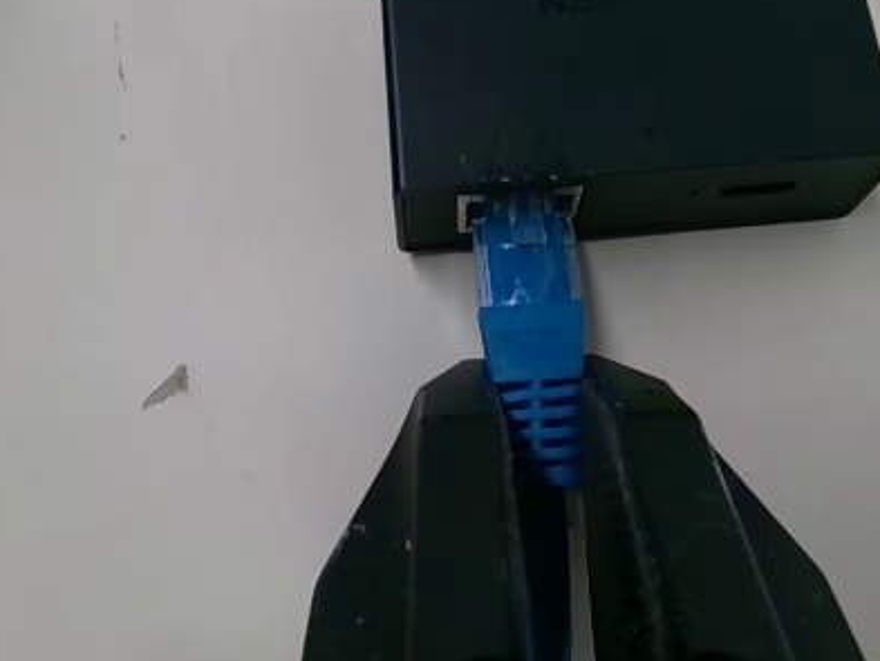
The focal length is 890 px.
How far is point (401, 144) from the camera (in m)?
0.091
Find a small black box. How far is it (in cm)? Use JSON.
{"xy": [630, 25], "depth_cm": 9.3}
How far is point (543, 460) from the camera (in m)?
0.090
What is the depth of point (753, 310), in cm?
11.0
